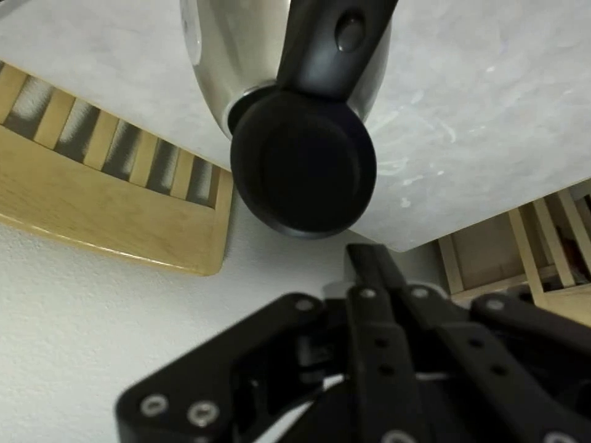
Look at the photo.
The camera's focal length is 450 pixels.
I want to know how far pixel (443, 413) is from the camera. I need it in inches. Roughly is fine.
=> 3
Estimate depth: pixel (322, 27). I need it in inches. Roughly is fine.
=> 8
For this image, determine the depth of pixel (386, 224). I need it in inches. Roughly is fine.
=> 33
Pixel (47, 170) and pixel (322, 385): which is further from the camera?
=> pixel (47, 170)
